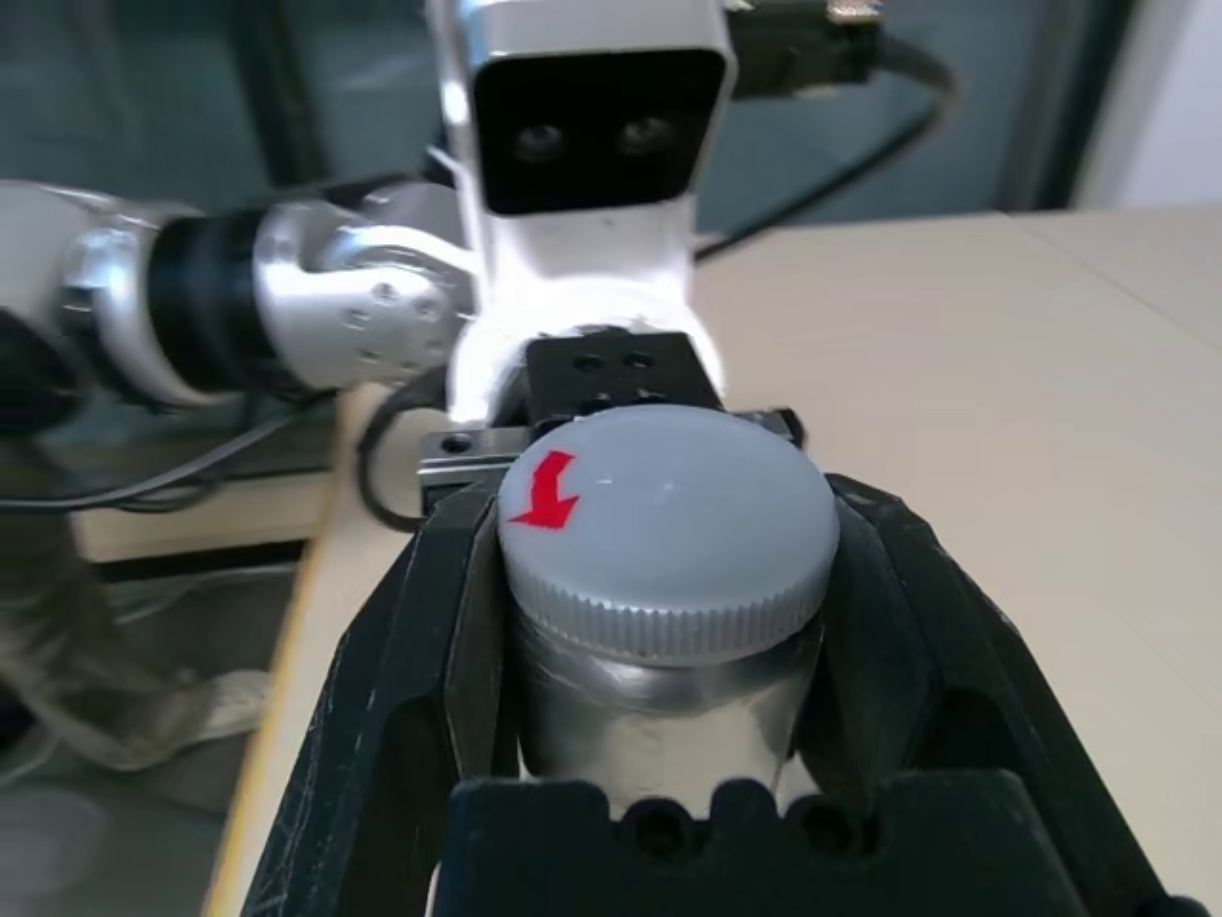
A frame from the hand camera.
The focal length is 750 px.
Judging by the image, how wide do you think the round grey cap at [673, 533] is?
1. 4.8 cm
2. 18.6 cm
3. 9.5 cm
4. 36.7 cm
1
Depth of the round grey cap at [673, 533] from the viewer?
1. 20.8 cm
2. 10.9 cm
2
